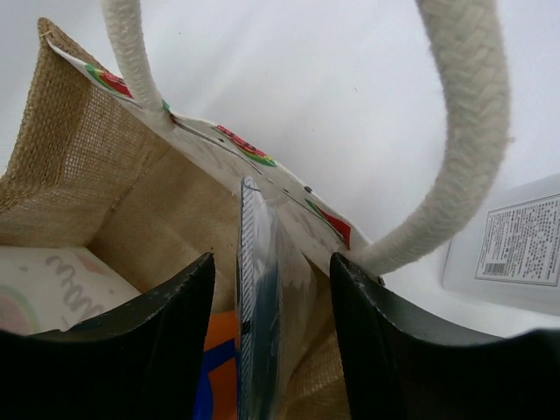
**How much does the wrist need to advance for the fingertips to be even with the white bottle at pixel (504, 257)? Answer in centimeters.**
Roughly 2.7cm

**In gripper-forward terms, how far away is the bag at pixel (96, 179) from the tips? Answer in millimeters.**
Roughly 71mm

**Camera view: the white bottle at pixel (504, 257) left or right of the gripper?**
Right

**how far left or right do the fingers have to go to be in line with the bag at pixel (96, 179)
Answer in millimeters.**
Left: 110mm

